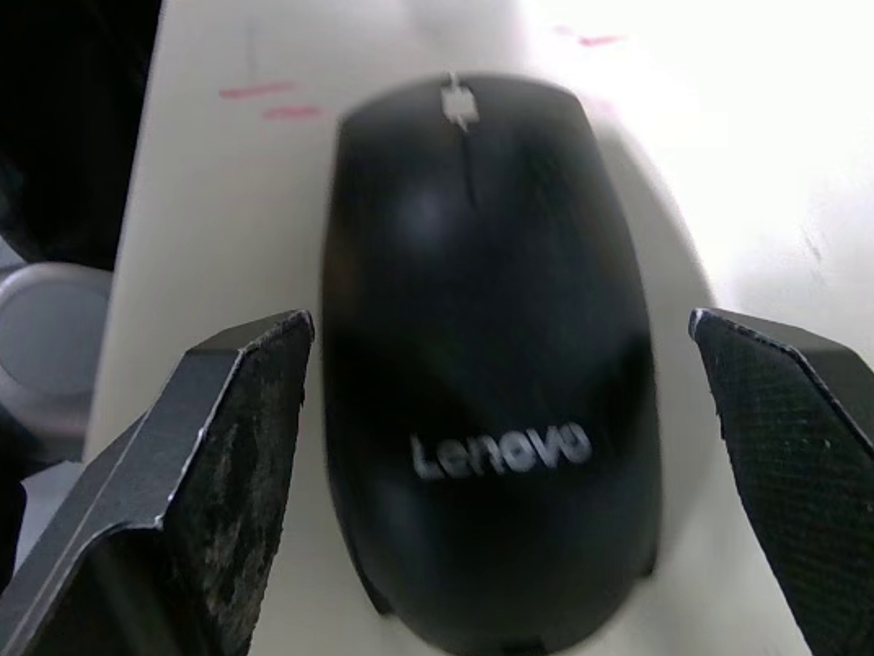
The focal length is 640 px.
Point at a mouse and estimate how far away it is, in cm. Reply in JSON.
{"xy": [493, 446], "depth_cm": 9.2}
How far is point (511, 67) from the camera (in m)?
0.172
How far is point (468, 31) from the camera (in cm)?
18.0
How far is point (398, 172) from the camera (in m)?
0.117
